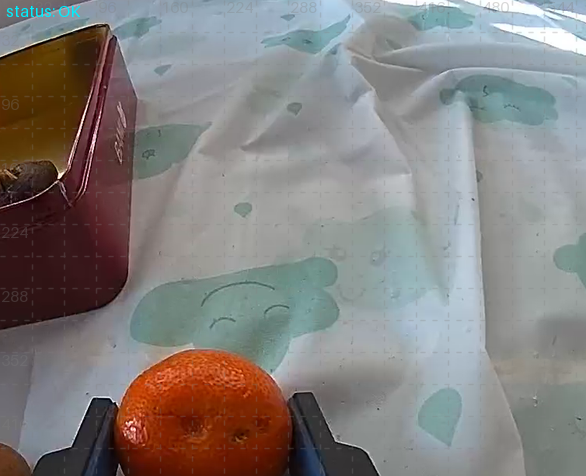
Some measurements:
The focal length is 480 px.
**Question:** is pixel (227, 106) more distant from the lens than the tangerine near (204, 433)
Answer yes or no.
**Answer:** yes

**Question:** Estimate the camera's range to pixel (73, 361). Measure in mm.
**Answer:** 141 mm

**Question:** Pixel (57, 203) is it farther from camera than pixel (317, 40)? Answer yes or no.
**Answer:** no

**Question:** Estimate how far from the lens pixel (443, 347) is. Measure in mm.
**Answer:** 118 mm

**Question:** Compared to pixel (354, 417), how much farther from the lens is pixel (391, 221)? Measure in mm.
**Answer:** 48 mm

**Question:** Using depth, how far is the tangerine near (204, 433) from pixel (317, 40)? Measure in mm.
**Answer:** 278 mm

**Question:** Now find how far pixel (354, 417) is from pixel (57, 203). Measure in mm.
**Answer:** 106 mm

